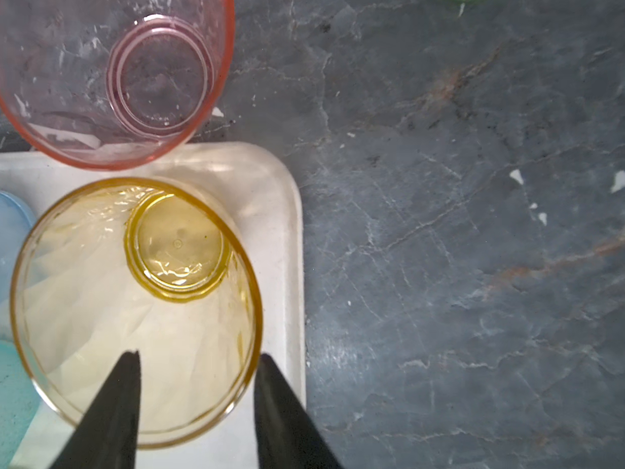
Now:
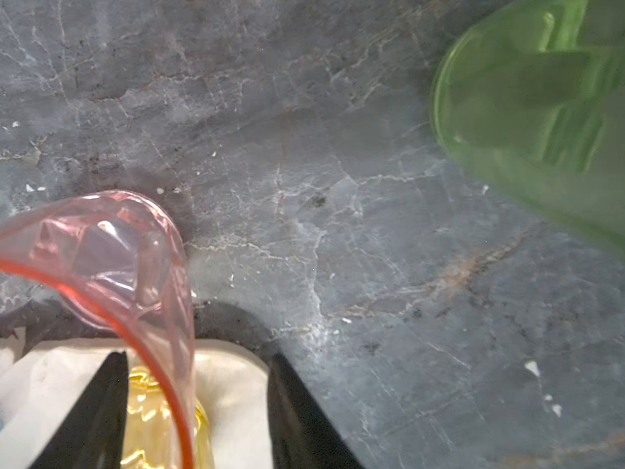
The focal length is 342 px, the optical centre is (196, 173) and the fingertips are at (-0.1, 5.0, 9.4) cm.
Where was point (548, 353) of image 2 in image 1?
[529, 161]
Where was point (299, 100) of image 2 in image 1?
out of view
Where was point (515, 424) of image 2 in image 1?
[506, 234]
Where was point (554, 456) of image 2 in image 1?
[545, 266]
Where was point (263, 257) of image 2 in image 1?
[279, 79]
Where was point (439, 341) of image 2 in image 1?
[432, 152]
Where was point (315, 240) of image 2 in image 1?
[323, 62]
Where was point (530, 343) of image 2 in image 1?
[512, 151]
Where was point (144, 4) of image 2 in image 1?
out of view
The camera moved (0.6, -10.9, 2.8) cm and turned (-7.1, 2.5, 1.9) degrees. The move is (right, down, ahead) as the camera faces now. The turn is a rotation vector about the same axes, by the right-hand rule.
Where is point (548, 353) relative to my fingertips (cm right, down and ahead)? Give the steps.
Match in image 1: (529, 161)
Lens distortion: small
With the camera's turn undone = (529, 161) rotated by (7.1, -2.5, -1.9) degrees = (504, 109)
Disparity in y = 109 − 353 = -244 px
Pixels from centre = 109 − 173 = -64 px
Depth = (focal length × move down − pixels from centre × move ahead) ÷ disparity = (342 × (-10.9) − (-64) × 2.8) ÷ (-244) = (-3727.8 − (-179.2)) ÷ (-244) = -3548.6 ÷ (-244) = 14.5 cm
Right of the camera ≈ 15.0 cm
Down from the camera ≈ 7.1 cm
From the fingertips = (right, down, depth) − fingertips = (15.0, 7.1, 14.5) − (-0.1, 5.0, 9.4) = (15.1, 2.1, 5.1) cm
Would the fingertips close on that exact spot? no
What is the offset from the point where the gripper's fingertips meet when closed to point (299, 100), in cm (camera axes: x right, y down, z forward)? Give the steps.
Match in image 1: out of view, so can't triangulate
Depth ≈ 14.0 cm
Right of the camera ≈ 4.2 cm
Down from the camera ≈ -2.8 cm
From the fingertips = (right, down, depth) − fingertips = (4.2, -2.8, 14.0) − (-0.1, 5.0, 9.4) = (4.3, -7.8, 4.6) cm
Would the fingertips close on that exact spot? no
